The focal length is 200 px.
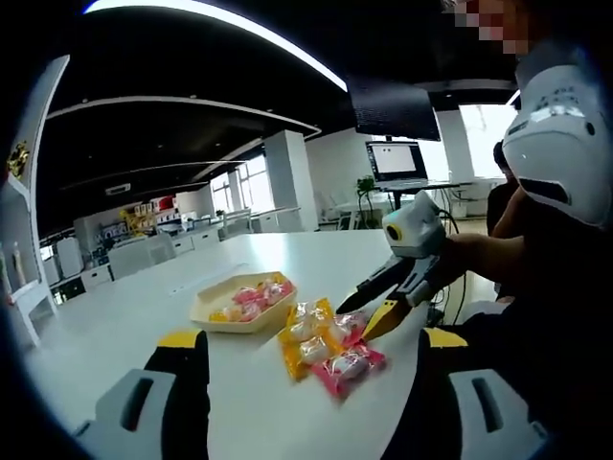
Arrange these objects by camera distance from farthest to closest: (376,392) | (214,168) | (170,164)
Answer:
1. (214,168)
2. (170,164)
3. (376,392)

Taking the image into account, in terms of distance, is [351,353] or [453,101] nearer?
[351,353]

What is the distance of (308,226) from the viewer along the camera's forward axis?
14.816 ft

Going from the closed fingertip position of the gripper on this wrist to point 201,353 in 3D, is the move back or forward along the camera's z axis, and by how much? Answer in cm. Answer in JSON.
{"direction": "back", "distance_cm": 5.0}

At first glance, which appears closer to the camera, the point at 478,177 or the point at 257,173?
the point at 478,177

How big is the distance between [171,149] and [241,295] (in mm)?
4716

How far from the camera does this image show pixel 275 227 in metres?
3.491

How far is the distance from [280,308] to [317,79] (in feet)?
11.223

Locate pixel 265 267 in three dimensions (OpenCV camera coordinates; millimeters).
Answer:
(-140, 103, 589)

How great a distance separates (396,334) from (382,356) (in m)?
0.054

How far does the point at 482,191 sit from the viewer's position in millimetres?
3193

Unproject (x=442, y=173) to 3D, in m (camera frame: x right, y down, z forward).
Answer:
(2.747, -1.264, 3.523)

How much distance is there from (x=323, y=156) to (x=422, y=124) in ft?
14.679

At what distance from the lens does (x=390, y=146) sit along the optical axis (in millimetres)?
935

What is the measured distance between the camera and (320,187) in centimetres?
526.7

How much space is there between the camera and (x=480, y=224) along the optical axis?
9.822 feet

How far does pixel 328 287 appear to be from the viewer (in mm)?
401

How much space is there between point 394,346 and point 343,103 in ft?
14.507

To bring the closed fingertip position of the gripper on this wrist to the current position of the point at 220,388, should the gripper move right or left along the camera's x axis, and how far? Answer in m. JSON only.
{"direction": "left", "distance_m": 0.103}

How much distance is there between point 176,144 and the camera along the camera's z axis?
10.735 feet

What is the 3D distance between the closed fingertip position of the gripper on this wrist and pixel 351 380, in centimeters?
11.8

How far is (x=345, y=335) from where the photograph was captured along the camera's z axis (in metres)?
0.221

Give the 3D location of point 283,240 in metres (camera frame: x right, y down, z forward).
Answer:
(-0.135, 0.031, 0.948)

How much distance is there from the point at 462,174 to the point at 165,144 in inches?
247.78

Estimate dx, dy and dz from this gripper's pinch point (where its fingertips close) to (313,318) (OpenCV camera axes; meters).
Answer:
(0.004, 0.069, 0.143)

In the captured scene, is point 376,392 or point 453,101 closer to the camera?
point 376,392

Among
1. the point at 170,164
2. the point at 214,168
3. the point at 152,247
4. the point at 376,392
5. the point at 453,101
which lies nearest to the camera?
the point at 376,392
